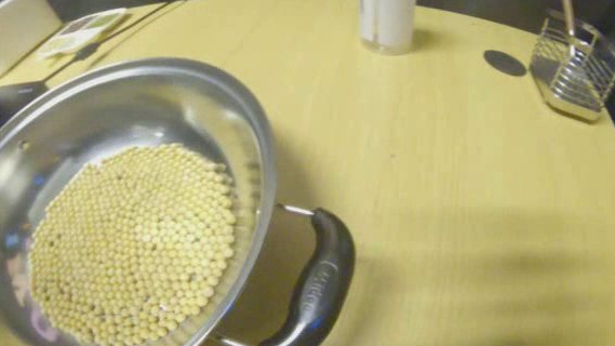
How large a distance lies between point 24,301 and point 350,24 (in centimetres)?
49.2

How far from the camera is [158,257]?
0.206 metres

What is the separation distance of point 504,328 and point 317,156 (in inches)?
7.89

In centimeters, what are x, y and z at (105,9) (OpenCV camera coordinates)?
(-38.3, -39.9, 54.1)

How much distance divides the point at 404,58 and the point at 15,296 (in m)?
0.454

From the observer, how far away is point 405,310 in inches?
7.59

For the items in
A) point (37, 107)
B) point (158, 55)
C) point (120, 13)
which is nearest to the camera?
point (37, 107)

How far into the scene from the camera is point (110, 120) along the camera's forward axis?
0.256 m

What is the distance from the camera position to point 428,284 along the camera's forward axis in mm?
204

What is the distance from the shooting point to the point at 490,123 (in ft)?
0.972

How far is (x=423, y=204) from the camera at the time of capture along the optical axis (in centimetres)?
24.3

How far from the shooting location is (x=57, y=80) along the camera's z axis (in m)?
0.395

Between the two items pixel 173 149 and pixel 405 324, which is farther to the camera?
pixel 173 149

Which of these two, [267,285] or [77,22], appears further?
[77,22]

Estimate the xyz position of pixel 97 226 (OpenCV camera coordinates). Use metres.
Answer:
(-0.156, 0.041, 0.221)

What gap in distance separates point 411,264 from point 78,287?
0.763 ft

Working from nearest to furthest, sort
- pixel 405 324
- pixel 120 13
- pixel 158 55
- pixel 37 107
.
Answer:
pixel 405 324
pixel 37 107
pixel 158 55
pixel 120 13

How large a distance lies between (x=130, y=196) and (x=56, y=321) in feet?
0.400

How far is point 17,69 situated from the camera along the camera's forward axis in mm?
458

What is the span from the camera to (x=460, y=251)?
0.218 m

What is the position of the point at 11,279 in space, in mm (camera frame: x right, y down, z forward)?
(-234, 87, 187)

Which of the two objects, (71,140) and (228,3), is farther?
(228,3)

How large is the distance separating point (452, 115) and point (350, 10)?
262 mm
